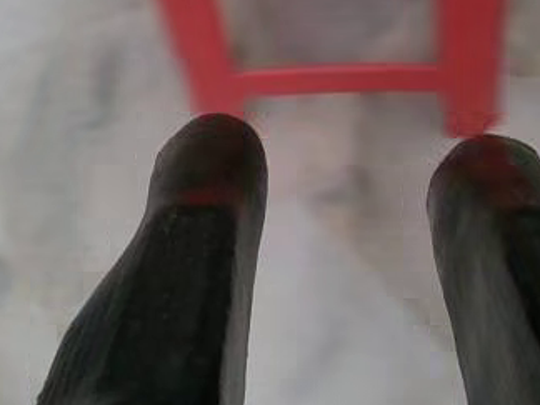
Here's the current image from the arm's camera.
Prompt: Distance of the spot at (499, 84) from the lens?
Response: 69.2 cm

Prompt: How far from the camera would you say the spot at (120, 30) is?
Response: 86.3 cm

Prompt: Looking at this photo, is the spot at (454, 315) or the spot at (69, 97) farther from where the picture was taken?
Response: the spot at (69, 97)

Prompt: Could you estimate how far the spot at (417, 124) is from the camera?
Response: 77.9 cm

